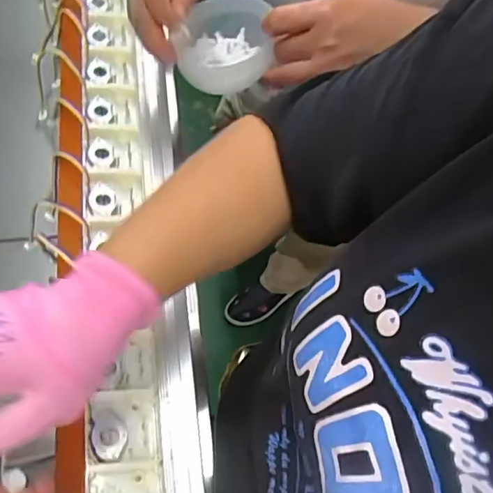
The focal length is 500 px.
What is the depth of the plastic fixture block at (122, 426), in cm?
35.7
